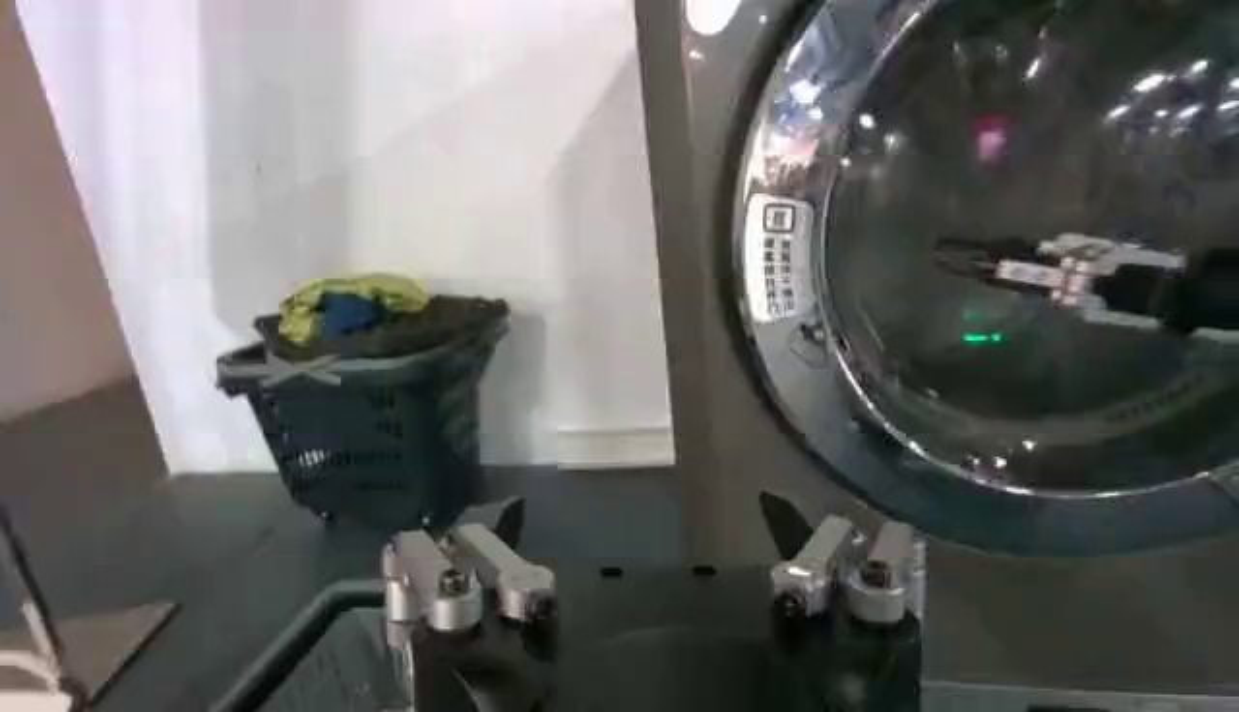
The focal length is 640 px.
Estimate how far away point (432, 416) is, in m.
1.175
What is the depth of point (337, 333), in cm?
108.0
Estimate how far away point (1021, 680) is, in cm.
61.6
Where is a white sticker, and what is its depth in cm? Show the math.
Position in the image: (777, 215)
Edges: (778, 198), (778, 318)
Size in the image = 318 - 198 = 120 px
Real size ~ 9.7 cm
Distance = focal length * real size / size in the image = 640 * 9.7 / 120 = 51.7 cm
